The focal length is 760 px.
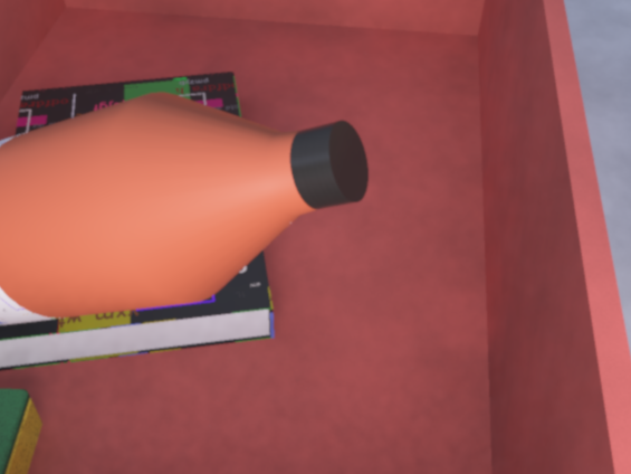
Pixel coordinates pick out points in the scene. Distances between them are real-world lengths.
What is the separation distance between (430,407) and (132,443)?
16.0 centimetres

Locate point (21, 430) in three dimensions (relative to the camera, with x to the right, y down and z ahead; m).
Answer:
(-0.146, 0.096, 0.370)

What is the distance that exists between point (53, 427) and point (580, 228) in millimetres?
286

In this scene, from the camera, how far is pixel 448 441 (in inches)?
15.76

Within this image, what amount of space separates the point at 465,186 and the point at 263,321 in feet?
0.622

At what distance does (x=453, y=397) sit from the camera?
0.419 metres

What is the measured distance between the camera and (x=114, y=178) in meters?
0.274

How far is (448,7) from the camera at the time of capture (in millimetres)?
658

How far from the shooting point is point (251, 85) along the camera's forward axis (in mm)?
619

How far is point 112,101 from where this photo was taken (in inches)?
21.84

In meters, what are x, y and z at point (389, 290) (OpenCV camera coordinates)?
(0.045, 0.033, 0.471)

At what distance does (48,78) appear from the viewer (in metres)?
0.622

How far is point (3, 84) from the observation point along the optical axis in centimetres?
60.2

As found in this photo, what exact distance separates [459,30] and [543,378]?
441 mm
